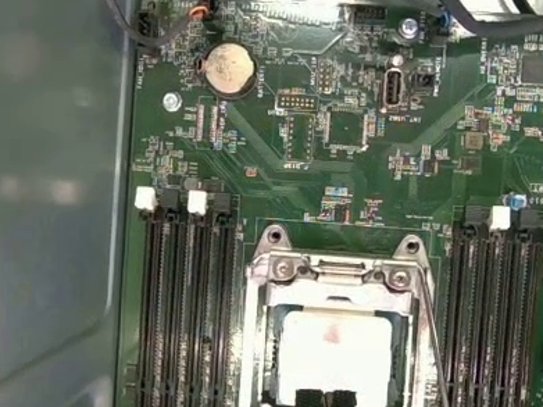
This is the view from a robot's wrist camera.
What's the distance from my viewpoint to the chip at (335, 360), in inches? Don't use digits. Nine inches
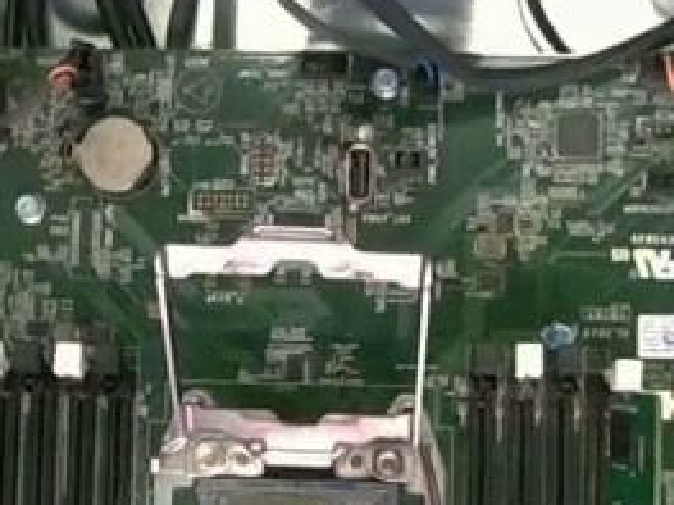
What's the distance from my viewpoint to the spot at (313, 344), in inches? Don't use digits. Eleven inches
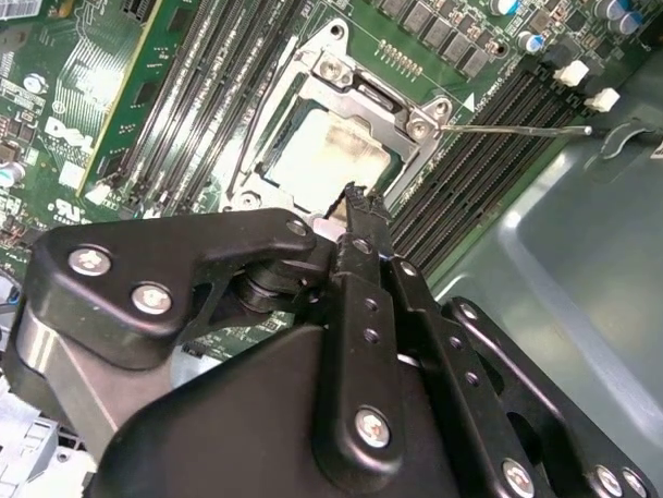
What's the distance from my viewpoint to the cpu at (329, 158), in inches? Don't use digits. Eight inches
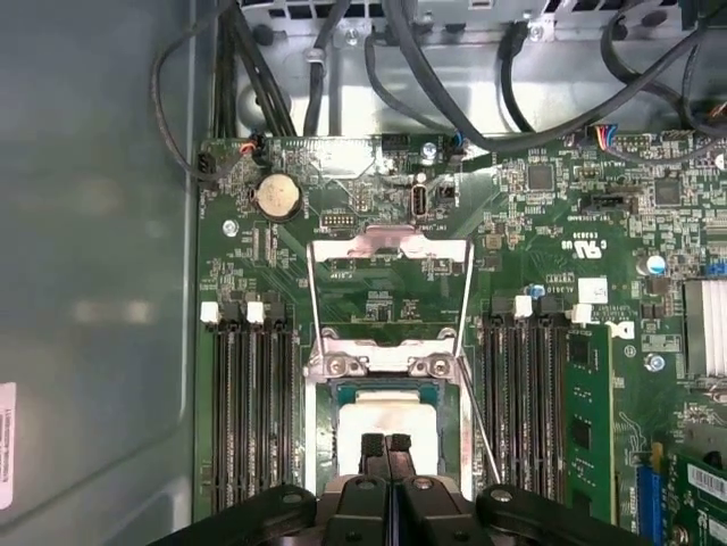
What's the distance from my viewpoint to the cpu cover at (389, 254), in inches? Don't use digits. Eight inches
